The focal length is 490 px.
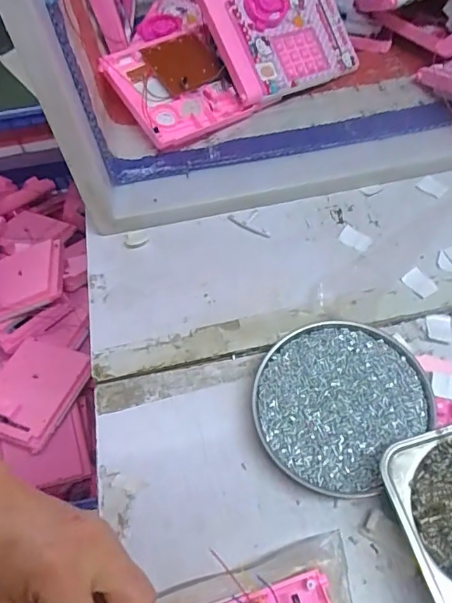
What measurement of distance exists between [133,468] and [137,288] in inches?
6.52

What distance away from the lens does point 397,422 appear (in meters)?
0.371

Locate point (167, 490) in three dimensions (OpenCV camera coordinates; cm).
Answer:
(-4.5, 14.4, 38.4)

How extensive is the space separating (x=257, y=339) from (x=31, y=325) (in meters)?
0.537

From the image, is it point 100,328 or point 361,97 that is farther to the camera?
point 361,97

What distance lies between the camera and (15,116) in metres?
1.039

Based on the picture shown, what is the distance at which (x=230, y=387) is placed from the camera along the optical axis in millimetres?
420

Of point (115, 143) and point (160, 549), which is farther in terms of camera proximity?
point (115, 143)

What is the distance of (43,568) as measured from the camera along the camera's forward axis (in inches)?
11.06

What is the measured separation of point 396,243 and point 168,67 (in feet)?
1.078

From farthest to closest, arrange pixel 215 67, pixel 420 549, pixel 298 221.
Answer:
1. pixel 215 67
2. pixel 298 221
3. pixel 420 549

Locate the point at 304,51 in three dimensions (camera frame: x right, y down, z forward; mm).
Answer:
(90, -285, 551)

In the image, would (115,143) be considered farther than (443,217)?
Yes

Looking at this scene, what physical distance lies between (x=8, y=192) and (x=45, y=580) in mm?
970

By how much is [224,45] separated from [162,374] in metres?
0.361

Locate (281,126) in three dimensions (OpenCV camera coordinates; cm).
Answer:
(6.3, -19.6, 54.4)

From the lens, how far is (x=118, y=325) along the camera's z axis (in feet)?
1.483

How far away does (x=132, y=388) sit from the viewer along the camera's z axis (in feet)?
1.399

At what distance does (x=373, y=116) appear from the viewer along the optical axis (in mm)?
543

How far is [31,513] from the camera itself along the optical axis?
1.037 feet

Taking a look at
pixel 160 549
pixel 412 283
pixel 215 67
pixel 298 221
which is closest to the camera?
pixel 160 549

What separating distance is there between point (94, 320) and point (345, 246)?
0.812ft

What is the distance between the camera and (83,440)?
2.815 ft
